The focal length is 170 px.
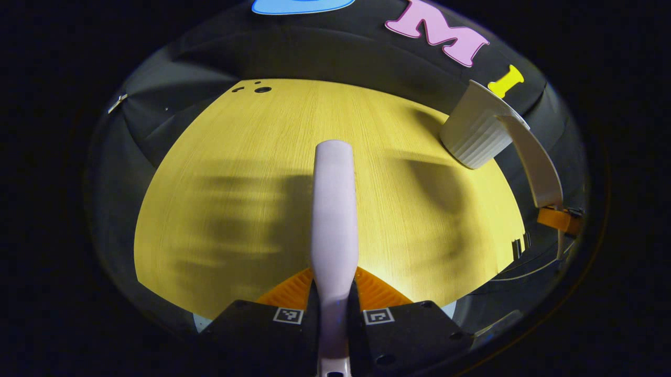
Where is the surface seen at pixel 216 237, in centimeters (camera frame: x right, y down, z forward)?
(-15.5, 7.0, 17.4)

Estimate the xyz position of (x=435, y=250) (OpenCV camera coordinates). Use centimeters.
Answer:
(16.6, 11.0, 22.4)

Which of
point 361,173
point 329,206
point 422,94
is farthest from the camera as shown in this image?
point 422,94

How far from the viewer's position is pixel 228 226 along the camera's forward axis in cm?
18.6

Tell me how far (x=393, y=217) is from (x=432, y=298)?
0.172m

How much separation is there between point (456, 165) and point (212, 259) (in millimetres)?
564

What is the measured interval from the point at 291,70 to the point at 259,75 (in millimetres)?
126

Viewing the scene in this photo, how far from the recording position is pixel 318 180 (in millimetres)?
126

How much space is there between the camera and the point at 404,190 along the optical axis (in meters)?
0.278

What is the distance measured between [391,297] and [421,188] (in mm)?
257

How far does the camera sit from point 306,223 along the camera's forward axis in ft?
0.703

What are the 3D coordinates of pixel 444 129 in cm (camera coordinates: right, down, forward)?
(34.0, -21.7, 40.2)

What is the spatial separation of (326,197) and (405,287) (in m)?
0.194

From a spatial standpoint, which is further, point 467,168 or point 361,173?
point 467,168

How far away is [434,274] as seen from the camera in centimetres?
20.0

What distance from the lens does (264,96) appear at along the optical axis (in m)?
0.376

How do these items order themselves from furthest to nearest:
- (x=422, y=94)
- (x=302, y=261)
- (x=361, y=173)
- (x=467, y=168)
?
(x=422, y=94)
(x=467, y=168)
(x=361, y=173)
(x=302, y=261)

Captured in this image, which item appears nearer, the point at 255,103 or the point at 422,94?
the point at 255,103

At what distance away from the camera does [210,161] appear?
0.232 meters

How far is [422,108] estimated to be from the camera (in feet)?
1.766

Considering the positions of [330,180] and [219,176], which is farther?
[219,176]

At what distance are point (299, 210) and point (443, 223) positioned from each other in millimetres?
251

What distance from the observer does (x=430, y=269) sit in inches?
8.07
